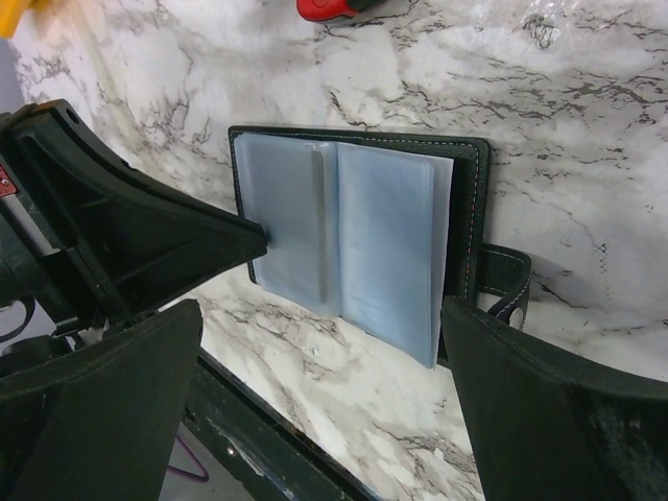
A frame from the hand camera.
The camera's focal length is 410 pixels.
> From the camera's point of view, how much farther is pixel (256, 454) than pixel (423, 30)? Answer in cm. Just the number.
22.8
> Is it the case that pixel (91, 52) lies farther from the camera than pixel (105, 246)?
yep
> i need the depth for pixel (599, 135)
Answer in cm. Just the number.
12.8
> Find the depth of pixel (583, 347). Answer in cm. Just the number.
15.2
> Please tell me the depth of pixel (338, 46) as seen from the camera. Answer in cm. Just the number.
18.1
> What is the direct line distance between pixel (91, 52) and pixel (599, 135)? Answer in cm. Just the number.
39.1
